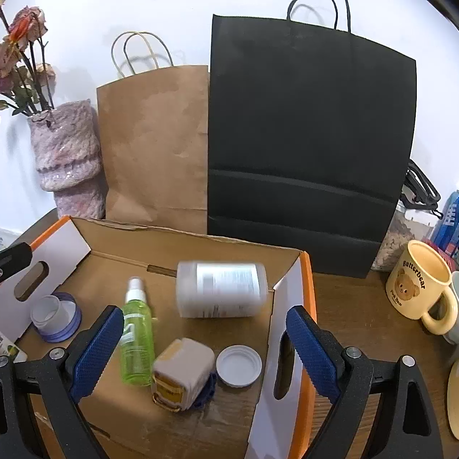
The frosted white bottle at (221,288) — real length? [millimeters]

I make the frosted white bottle at (221,288) about 89 millimeters.

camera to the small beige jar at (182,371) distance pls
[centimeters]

13.1 centimeters, roughly.

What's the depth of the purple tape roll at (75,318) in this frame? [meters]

Approximately 0.210 meters.

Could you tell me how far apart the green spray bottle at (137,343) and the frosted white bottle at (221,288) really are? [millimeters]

Looks like 92 millimeters.

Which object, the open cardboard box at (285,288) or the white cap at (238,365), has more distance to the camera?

The open cardboard box is farther.

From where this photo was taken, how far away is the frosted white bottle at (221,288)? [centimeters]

It's roughly 20.2 centimeters from the lens.

